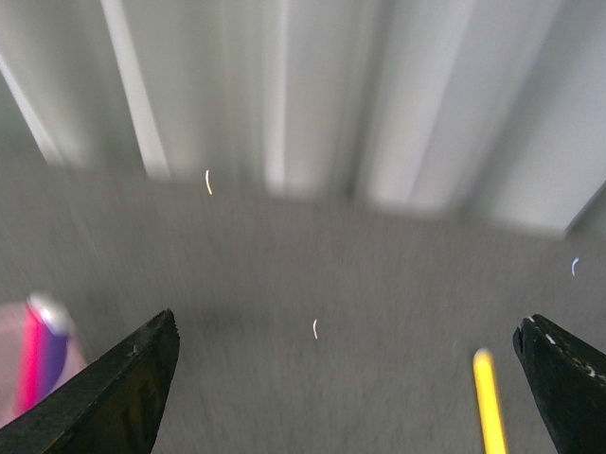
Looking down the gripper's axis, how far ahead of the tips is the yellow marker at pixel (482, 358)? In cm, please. Approx. 21.8 cm.
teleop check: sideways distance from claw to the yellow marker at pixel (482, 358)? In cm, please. Looks like 16.1 cm right.
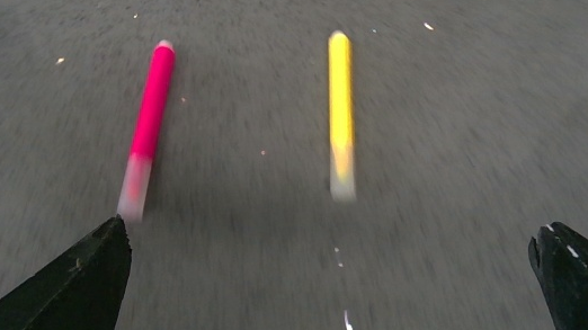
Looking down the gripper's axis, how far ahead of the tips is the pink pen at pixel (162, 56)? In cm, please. Approx. 28.6 cm.
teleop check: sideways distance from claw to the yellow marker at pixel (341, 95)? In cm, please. Looks like 3.4 cm right.
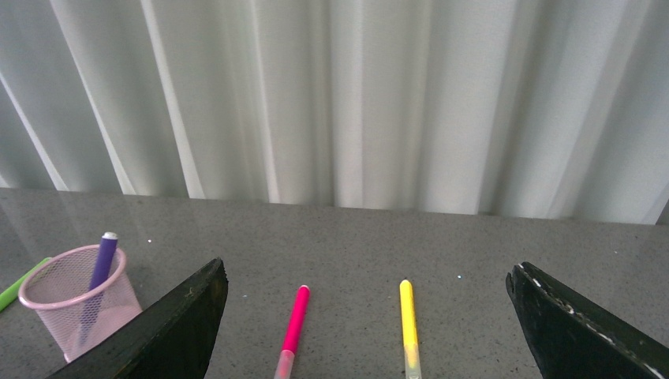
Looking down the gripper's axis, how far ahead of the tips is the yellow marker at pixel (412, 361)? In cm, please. Approx. 17.5 cm.
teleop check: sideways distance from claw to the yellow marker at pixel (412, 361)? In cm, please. Looks like 7.8 cm right.
